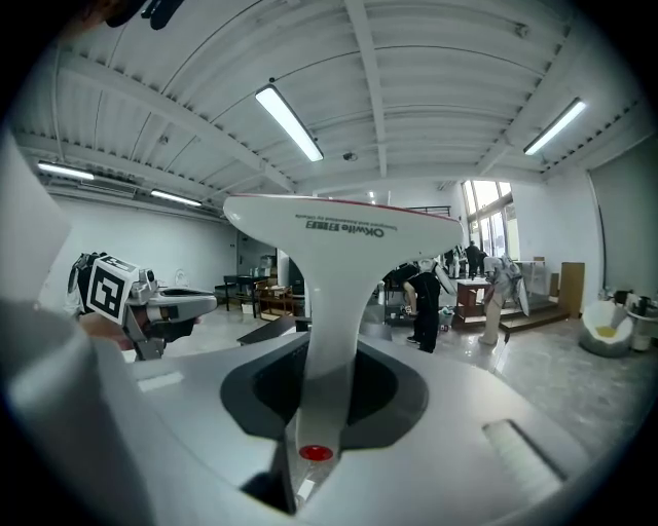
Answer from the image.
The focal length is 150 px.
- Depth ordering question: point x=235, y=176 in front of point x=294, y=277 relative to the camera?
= yes
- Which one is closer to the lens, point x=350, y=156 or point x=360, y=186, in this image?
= point x=350, y=156
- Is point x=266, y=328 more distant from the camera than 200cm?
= no
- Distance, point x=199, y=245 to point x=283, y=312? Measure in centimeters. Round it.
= 370
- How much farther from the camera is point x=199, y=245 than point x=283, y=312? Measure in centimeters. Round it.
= 107
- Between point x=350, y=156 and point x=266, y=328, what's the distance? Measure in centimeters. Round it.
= 210
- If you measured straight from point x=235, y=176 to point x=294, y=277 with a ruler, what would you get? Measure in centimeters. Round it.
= 254
